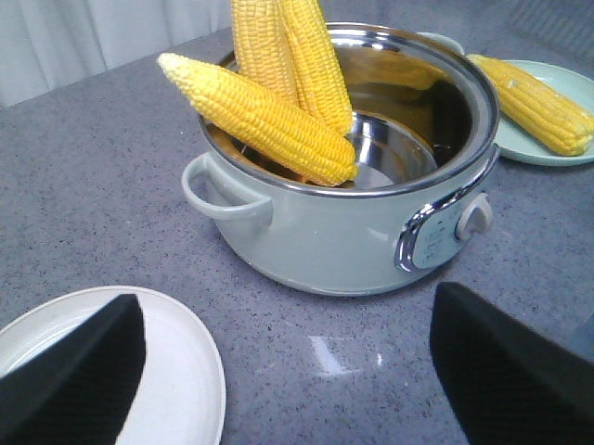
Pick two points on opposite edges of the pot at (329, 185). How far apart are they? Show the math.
Actual size ≈ 25.2 cm
Opposite edges: (238, 253), (481, 74)
Size in pixels = √((481 − 238)² + (253 − 74)²) = 302 px
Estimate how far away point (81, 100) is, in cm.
62.4
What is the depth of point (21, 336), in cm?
35.5
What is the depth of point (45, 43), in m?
0.599
